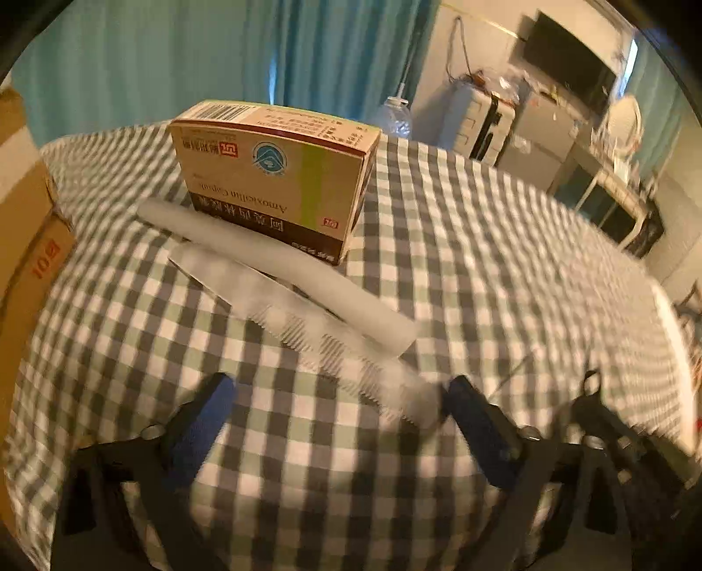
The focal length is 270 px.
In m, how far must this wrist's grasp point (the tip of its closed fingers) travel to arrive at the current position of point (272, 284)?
0.05

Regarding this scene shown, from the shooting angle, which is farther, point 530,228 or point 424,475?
point 530,228

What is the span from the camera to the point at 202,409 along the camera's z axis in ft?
0.25

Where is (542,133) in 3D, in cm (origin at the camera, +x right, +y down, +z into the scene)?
(100.7, -83.1, 87.9)

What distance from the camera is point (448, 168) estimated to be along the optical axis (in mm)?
208

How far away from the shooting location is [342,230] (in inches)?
4.88

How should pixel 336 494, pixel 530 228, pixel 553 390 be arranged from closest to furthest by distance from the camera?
1. pixel 336 494
2. pixel 553 390
3. pixel 530 228

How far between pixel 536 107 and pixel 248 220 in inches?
58.01

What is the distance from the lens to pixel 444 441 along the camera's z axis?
0.10 m

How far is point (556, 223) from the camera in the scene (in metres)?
0.21

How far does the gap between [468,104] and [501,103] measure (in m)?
0.17

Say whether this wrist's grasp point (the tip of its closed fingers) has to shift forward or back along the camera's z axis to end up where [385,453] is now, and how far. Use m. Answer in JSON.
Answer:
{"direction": "back", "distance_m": 0.033}

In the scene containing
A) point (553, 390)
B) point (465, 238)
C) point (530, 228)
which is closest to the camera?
point (553, 390)

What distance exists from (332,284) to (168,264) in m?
0.10

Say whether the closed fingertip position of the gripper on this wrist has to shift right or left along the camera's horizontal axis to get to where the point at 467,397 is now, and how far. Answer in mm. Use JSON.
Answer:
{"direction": "right", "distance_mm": 48}

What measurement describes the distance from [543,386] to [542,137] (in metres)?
1.47

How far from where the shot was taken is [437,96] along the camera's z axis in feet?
3.84

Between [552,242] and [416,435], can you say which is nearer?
[416,435]

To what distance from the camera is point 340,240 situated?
0.13 m

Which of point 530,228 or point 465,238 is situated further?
point 530,228

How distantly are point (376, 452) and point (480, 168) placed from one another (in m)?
0.25

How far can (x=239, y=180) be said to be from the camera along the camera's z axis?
0.388 ft

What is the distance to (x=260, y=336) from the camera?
11.9 centimetres

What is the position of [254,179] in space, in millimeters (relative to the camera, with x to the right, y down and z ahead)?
(-42, -57, 115)

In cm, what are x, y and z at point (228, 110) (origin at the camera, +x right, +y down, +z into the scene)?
(-5.3, -8.9, 9.6)

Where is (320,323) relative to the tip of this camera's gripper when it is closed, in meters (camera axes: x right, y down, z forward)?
(-0.009, -0.024, -0.006)

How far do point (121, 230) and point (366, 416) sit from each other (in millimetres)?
197
